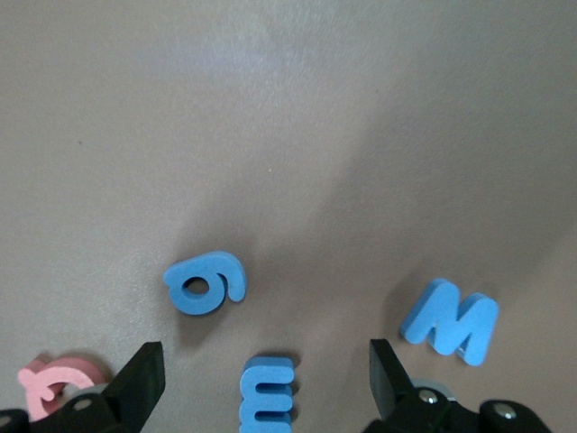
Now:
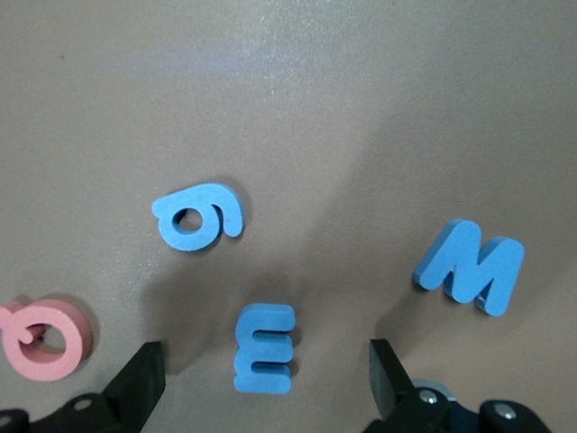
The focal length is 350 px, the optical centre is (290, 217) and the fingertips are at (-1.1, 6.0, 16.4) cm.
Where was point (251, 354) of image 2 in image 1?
[254, 404]
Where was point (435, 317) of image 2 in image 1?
[421, 366]
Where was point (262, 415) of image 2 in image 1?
out of view
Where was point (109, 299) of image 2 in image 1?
[123, 357]
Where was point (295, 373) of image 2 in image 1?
[294, 419]
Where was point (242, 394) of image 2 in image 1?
out of view
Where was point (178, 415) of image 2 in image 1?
out of view
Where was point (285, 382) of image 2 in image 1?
[285, 428]
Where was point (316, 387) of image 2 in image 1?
[314, 430]
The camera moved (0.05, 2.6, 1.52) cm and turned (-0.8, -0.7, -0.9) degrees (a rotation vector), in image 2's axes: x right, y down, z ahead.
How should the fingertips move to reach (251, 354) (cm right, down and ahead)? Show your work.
In image 1: (254, 404)
Lens distortion: small
With the camera's turn undone = (254, 404) rotated by (0.8, 0.7, 0.9) degrees = (256, 397)
Parallax in y = 397 − 354 = 43 px
Pixels from centre = 397 − 217 = 180 px
Depth = (focal length × move down − pixels from centre × move ahead) ÷ parallax = (350 × 2.6 − 180 × 1.52) ÷ 43 = (910 − 273.6) ÷ 43 = 636.4 ÷ 43 = 14.8 cm
Right of the camera = (x − centre x) × depth ÷ focal length = (251 − 290) × 14.8 ÷ 350 = -1.6 cm
Down from the camera = (y − centre y) × depth ÷ focal length = (354 − 217) × 14.8 ÷ 350 = 5.8 cm
Offset = (right, down, depth) − fingertips = (-1.6, 5.8, 14.8) − (-1.1, 6.0, 16.4) = (-0.5, -0.2, -1.6) cm
Would the fingertips close on that exact spot? yes
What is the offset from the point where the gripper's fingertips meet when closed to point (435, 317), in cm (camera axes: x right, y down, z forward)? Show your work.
In image 1: (421, 366)
Lens distortion: small
With the camera's turn undone = (421, 366) rotated by (0.8, 0.7, 0.9) degrees = (423, 363)
Parallax in y = 363 − 317 = 46 px
Pixels from centre = 363 − 217 = 146 px
Depth = (focal length × move down − pixels from centre × move ahead) ÷ parallax = (350 × 2.6 − 146 × 1.52) ÷ 46 = (910 − 221.92) ÷ 46 = 688.08 ÷ 46 = 15.0 cm
Right of the camera = (x − centre x) × depth ÷ focal length = (435 − 290) × 15.0 ÷ 350 = 6.2 cm
Down from the camera = (y − centre y) × depth ÷ focal length = (317 − 217) × 15.0 ÷ 350 = 4.3 cm
Offset = (right, down, depth) − fingertips = (6.2, 4.3, 15.0) − (-1.1, 6.0, 16.4) = (7.3, -1.7, -1.4) cm
Would the fingertips close on that exact spot? no
